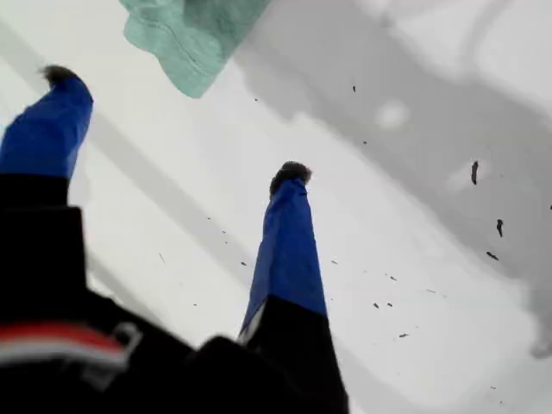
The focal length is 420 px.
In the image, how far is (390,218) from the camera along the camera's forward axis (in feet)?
0.644

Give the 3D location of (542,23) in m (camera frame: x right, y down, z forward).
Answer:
(0.082, -0.056, 0.131)

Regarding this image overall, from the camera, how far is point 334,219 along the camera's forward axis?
210 millimetres

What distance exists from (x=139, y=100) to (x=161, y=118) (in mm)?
15

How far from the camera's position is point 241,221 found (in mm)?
240

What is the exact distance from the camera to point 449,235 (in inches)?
7.42

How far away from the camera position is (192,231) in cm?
26.4

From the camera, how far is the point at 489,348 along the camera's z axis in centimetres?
21.8

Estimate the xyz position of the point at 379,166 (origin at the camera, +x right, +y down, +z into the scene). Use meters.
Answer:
(0.045, -0.018, 0.182)

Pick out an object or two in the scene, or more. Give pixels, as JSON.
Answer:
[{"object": "tshirt", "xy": [185, 35]}]

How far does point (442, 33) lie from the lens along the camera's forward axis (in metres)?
0.144

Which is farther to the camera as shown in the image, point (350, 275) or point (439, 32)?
point (350, 275)

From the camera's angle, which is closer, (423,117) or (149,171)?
(423,117)

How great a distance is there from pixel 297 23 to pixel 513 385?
0.212 m

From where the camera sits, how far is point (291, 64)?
17.2cm

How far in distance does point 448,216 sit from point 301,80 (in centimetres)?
8.6
